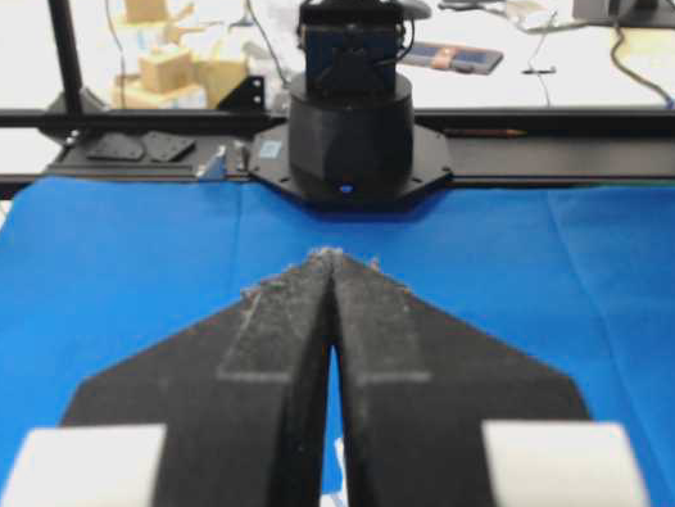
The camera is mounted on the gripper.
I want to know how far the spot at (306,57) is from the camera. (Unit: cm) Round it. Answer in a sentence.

The distance between the lens and the spot at (306,57) is 76 centimetres.

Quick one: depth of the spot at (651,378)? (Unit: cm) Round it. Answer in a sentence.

Looking through the camera, the spot at (651,378) is about 56 centimetres away.

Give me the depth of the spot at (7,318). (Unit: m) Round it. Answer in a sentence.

The camera sees the spot at (7,318) at a depth of 0.62 metres.

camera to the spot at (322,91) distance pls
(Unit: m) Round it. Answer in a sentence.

In camera coordinates, the spot at (322,91) has a depth of 0.77 metres.

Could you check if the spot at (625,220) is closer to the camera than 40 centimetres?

No

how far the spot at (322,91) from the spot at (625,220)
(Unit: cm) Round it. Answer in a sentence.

A straight line from the spot at (322,91) to the spot at (625,220) would be 30 centimetres long.

